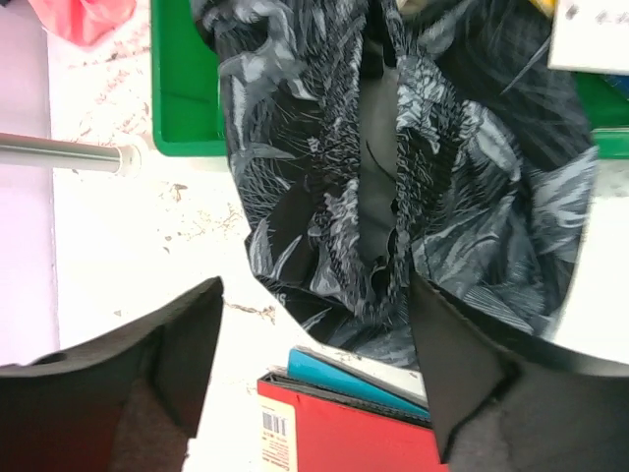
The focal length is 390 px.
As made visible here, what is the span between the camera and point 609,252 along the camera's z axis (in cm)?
21.2

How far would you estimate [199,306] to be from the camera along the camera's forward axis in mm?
117

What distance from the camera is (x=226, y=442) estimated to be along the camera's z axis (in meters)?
0.396

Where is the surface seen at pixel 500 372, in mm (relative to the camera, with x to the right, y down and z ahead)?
(35, 26, 74)

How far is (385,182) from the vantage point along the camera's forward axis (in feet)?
0.553

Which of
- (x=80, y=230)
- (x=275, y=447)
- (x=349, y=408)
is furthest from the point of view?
(x=80, y=230)

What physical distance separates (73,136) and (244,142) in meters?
0.379

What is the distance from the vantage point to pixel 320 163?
19.3cm

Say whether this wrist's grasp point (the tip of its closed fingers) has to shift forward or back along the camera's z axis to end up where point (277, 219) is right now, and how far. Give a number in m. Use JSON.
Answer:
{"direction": "forward", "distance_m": 0.062}

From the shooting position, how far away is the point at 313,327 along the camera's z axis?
0.236 m

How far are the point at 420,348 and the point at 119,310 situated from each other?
0.447 meters

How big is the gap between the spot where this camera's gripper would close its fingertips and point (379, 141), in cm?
7.1

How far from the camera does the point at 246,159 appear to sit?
235 millimetres

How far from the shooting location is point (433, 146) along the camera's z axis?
15.5 centimetres

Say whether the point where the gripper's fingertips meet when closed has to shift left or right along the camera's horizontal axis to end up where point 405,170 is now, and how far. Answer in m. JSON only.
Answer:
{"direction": "right", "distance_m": 0.034}

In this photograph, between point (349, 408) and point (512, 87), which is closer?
point (512, 87)

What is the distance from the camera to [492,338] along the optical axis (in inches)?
3.38

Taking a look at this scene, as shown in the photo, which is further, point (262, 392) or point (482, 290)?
point (262, 392)

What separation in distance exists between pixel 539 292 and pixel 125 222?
429mm

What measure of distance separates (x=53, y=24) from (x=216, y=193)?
30.0cm

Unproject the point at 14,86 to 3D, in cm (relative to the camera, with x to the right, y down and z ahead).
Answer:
(-39.0, -19.4, 48.6)

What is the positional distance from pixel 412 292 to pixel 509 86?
10.8cm

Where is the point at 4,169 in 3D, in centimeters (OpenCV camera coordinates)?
(-40.6, -8.8, 49.0)

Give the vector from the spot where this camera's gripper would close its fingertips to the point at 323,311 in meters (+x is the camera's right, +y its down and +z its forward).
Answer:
(0.004, 0.026, 0.084)

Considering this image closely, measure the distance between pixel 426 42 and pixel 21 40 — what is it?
544mm

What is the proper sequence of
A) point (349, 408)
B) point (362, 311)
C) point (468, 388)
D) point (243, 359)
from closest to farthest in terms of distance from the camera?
point (468, 388) → point (362, 311) → point (349, 408) → point (243, 359)

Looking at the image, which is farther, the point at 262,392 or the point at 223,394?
the point at 223,394
